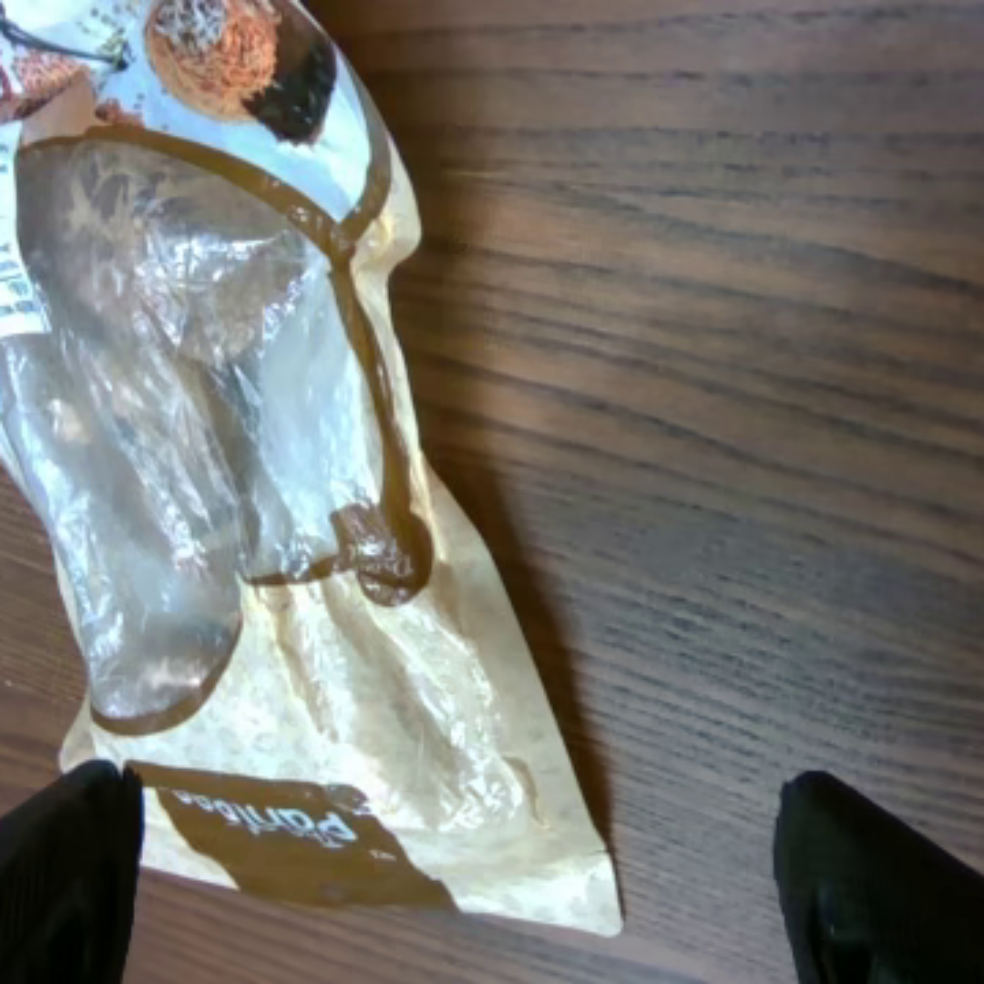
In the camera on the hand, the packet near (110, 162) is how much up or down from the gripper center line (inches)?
up by 2.3 inches

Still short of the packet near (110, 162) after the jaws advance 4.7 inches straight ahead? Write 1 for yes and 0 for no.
0

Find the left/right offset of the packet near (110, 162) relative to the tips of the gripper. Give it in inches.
left by 2.5 inches

